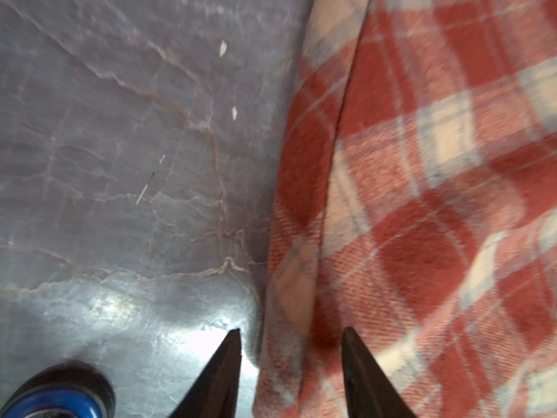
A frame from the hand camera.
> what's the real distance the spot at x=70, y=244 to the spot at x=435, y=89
approximately 0.189 metres
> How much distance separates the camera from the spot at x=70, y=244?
approximately 0.111 metres
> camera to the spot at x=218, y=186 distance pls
approximately 0.123 metres
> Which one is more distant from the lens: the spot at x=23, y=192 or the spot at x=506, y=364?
the spot at x=506, y=364
